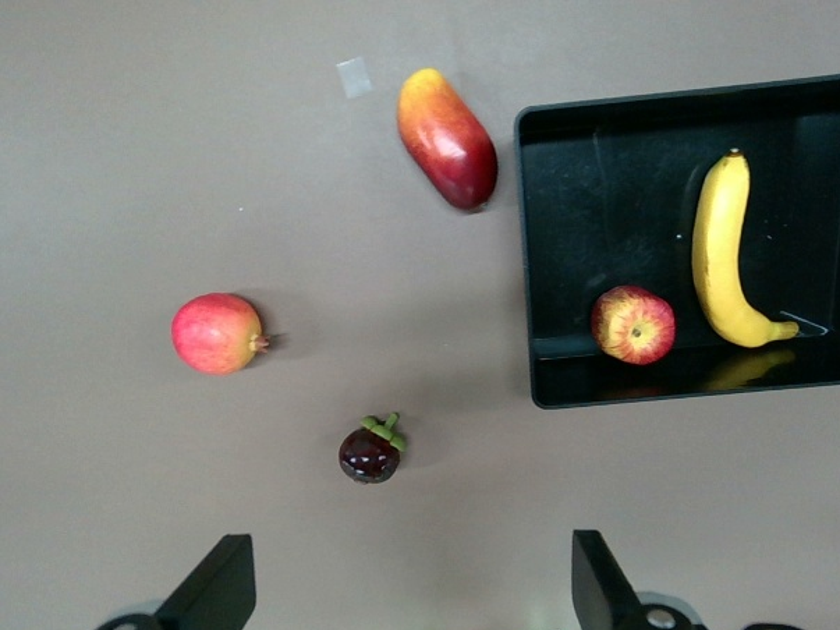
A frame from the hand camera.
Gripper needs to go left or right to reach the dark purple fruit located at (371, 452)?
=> Left.
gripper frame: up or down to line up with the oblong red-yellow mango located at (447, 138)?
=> Up.
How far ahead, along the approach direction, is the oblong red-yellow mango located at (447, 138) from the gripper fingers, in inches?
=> 11.5 in.
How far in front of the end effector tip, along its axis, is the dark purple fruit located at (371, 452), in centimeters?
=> 36.2 cm.
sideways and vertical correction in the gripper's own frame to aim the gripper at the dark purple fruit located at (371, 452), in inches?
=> Left by 2.7 in / down by 3.1 in.
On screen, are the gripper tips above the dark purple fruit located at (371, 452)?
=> No.
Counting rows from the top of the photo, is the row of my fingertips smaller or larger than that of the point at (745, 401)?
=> Larger.
